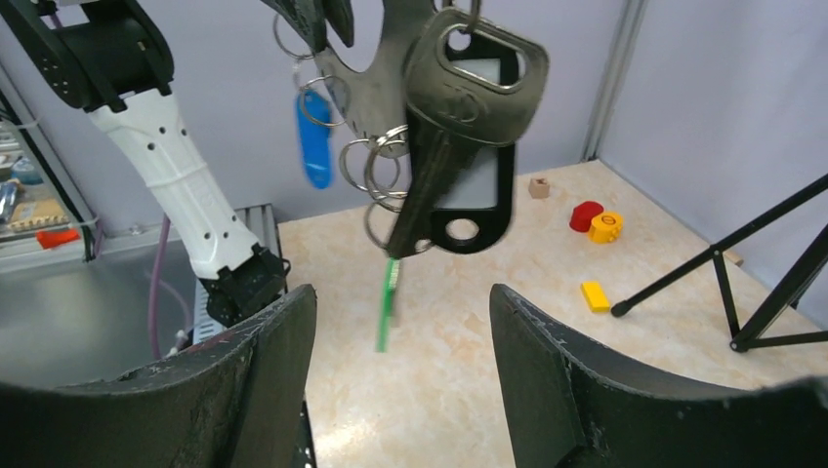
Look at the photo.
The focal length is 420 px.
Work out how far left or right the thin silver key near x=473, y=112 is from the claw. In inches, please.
Right by 0.6 in.
